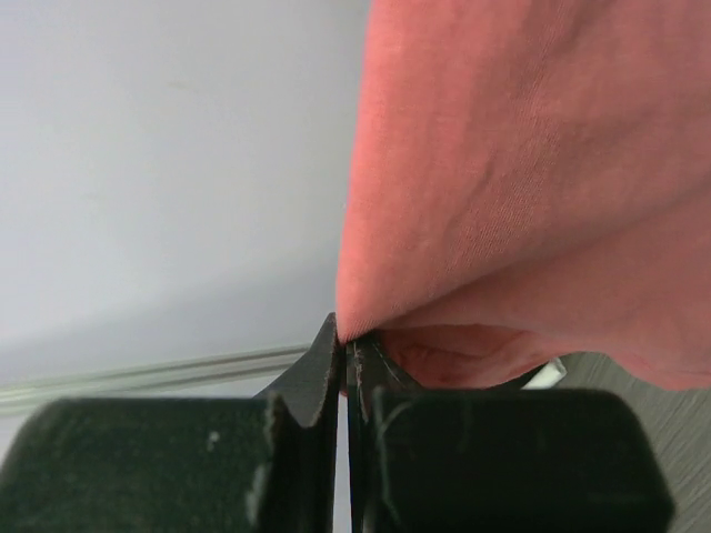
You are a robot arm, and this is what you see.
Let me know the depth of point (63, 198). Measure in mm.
455 mm.
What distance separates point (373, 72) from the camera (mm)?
115 mm.
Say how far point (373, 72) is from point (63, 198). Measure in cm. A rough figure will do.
46 cm.
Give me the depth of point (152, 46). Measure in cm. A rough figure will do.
42 cm.
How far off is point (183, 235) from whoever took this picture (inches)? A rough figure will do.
21 in.
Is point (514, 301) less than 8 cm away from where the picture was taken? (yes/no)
No.
